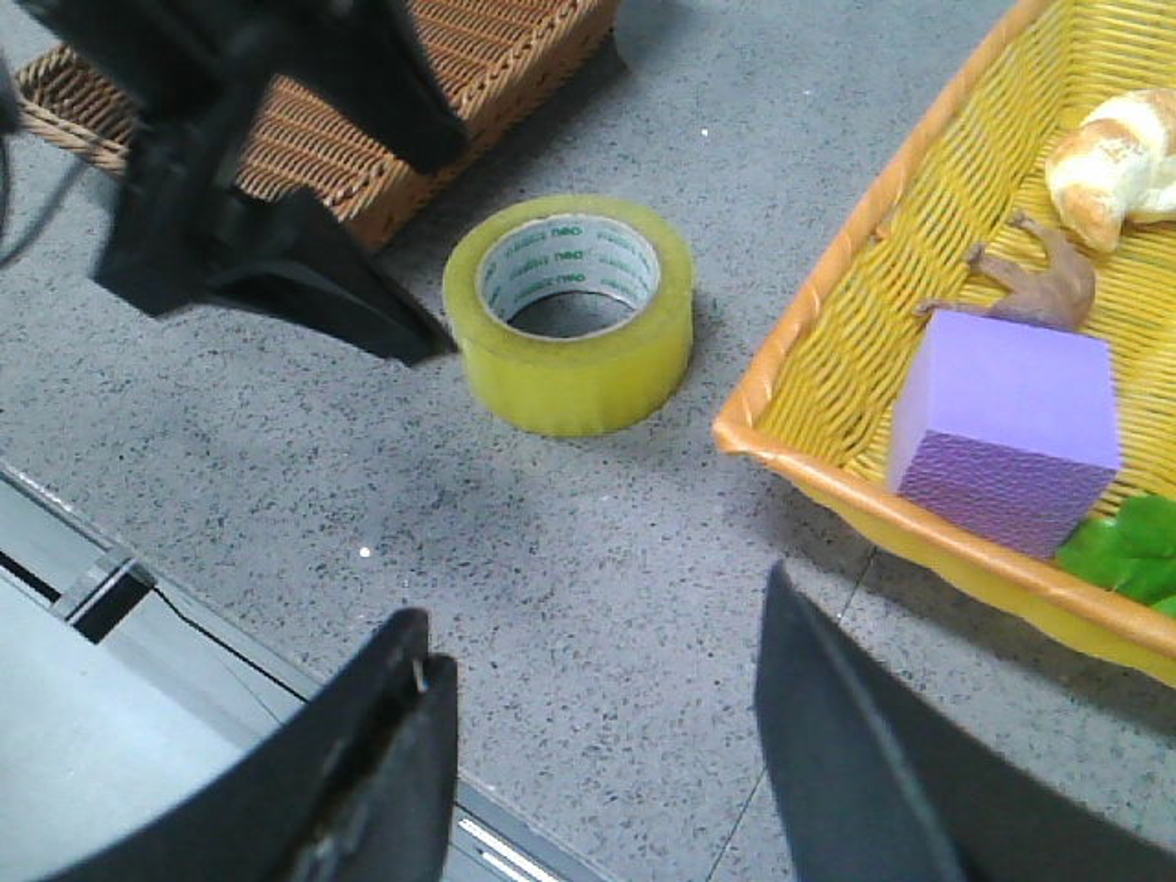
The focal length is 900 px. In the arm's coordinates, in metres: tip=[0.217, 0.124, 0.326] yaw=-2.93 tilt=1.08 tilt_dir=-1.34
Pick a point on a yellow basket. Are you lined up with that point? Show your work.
Yellow basket: pixel (811, 405)
Spot straight below the gripper: below the picture
Error right in the picture ≈ 0.075 m
Error up in the picture ≈ 0.176 m
Picture right, in the arm's axes = (cos(yaw), sin(yaw)) = (cos(-2.93), sin(-2.93)) = (-0.978, -0.210)
Picture up, in the arm's axes = (-sin(yaw), cos(yaw)) = (0.210, -0.978)
Move = error right × picture right + error up × picture up = 0.075 × (-0.978, -0.210) + 0.176 × (0.210, -0.978) = (-0.036, -0.188) m
Goal = tip + move = (0.217, 0.124) + (-0.036, -0.188) = (0.181, -0.064) m
Distance to move = √((-0.036)² + (-0.188)²) = 0.191 m
Lined up (within 0.02 m)? 0.191 ≥ 0.02, so no
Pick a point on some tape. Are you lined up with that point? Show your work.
Tape: pixel (590, 384)
Spot straight below the gripper: below the picture
Error right in the picture ≈ -0.010 m
Error up in the picture ≈ 0.207 m
Picture right, in the arm's axes = (cos(yaw), sin(yaw)) = (cos(-2.93), sin(-2.93)) = (-0.978, -0.210)
Picture up, in the arm's axes = (-sin(yaw), cos(yaw)) = (0.210, -0.978)
Move = error right × picture right + error up × picture up = -0.010 × (-0.978, -0.210) + 0.207 × (0.210, -0.978) = (0.053, -0.200) m
Goal = tip + move = (0.217, 0.124) + (0.053, -0.200) = (0.270, -0.076) m
Distance to move = √(0.053² + (-0.200)²) = 0.207 m
Lined up (within 0.02 m)? 0.207 ≥ 0.02, so no
